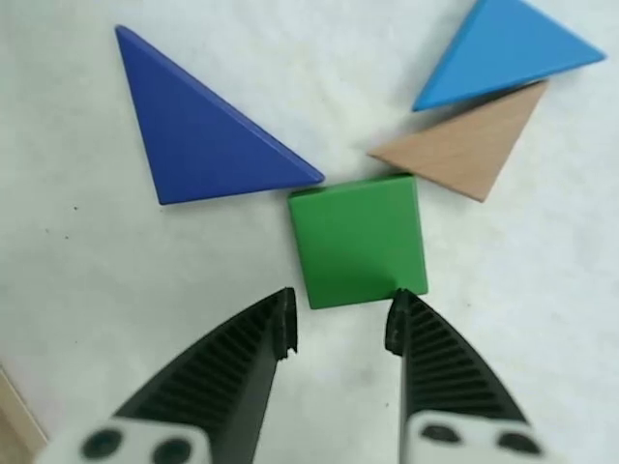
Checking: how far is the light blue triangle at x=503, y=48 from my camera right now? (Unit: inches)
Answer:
about 4.1 in
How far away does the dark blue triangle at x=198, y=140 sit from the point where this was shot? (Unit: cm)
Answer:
about 11.7 cm
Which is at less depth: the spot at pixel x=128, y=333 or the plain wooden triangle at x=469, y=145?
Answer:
the plain wooden triangle at x=469, y=145
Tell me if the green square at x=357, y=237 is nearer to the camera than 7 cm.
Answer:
no
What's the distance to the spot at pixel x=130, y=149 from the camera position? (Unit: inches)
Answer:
about 5.0 in
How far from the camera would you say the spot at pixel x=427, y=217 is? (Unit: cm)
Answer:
about 12.7 cm
